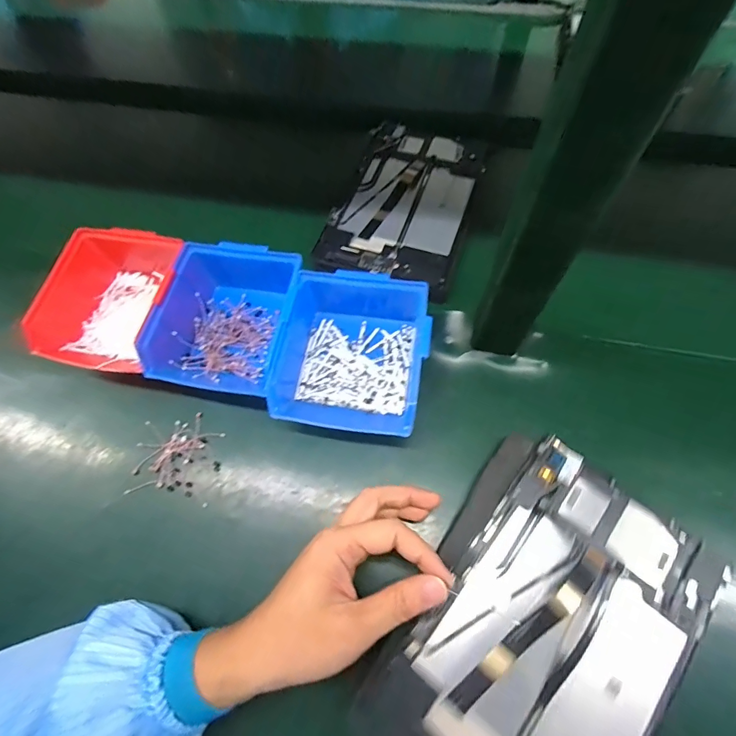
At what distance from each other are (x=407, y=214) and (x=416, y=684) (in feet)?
1.428

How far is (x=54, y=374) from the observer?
41.9cm

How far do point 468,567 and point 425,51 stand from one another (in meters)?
1.004

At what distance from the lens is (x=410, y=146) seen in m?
0.503

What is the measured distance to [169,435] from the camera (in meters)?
0.371

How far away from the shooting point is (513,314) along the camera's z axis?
31.4 centimetres

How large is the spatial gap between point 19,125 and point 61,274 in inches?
29.43

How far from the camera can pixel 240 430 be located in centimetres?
37.2

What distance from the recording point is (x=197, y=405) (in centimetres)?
38.0

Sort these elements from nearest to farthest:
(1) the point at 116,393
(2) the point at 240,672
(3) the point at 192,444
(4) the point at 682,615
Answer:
(2) the point at 240,672 < (4) the point at 682,615 < (3) the point at 192,444 < (1) the point at 116,393

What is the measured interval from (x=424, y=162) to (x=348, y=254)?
0.166 meters

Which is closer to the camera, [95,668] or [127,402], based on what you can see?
[95,668]

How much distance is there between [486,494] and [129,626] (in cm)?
26.3

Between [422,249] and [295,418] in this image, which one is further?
[422,249]

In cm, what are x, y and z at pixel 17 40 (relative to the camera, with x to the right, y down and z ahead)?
(-109.3, -101.9, 122.5)

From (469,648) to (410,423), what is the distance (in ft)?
0.525

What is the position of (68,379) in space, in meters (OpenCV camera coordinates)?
(-0.315, 0.012, 0.413)

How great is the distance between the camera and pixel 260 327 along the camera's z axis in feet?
1.319

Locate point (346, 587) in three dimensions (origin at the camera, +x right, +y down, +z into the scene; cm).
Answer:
(-1.3, 13.7, 24.6)

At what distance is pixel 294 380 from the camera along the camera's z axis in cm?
38.3

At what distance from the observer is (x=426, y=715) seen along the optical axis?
25.3 centimetres

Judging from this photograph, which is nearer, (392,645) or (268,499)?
(392,645)

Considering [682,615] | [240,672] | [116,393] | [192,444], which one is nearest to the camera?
[240,672]
